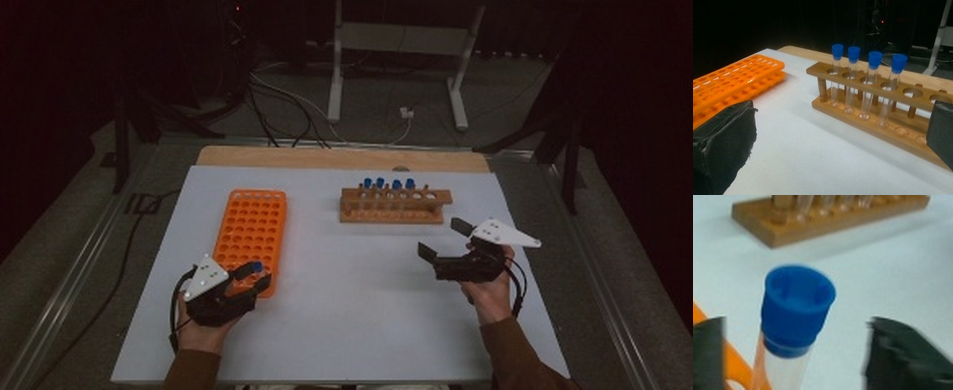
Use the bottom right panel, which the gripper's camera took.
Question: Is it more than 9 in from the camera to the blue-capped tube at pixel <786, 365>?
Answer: No.

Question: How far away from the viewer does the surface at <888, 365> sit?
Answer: 4 in.

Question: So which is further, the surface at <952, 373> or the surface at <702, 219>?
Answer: The surface at <702, 219>.

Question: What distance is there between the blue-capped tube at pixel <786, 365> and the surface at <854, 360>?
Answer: 6 in.

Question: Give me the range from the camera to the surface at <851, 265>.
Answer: 13 in.

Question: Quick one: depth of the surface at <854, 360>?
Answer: 10 in.

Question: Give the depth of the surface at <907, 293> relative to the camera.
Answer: 13 in.

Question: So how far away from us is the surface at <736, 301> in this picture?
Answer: 10 in.

